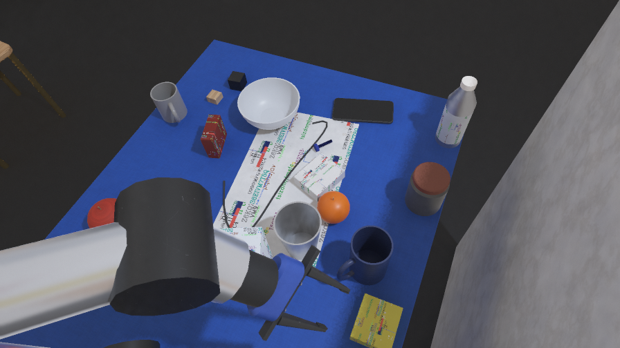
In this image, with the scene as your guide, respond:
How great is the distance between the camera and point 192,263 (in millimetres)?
316

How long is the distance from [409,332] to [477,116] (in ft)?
3.768

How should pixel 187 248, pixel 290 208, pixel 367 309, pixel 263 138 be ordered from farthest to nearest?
pixel 263 138
pixel 290 208
pixel 367 309
pixel 187 248

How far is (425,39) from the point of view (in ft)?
7.690

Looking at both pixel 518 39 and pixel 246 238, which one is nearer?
pixel 246 238

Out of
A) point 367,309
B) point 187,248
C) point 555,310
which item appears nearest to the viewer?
point 187,248

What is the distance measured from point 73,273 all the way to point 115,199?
1.850ft

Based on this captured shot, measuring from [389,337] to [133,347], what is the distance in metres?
0.408

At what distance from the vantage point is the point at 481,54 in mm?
2242

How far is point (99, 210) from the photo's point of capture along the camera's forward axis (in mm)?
791

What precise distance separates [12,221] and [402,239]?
1866 millimetres

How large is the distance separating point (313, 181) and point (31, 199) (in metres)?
1.684

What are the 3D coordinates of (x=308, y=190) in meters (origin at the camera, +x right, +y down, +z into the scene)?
(-0.004, 0.036, 0.854)

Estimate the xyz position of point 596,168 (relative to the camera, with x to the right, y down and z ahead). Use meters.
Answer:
(0.405, -0.008, 0.553)

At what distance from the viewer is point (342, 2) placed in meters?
2.591

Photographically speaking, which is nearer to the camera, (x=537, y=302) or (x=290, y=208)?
(x=537, y=302)

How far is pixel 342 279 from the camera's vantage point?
0.721 metres

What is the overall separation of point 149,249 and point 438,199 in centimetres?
59.4

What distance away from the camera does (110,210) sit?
0.793 metres

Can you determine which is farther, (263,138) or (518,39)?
(518,39)

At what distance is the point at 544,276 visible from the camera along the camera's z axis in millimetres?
604

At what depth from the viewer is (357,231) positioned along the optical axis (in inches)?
27.36

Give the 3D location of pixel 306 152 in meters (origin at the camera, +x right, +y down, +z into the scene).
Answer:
(-0.007, -0.052, 0.931)
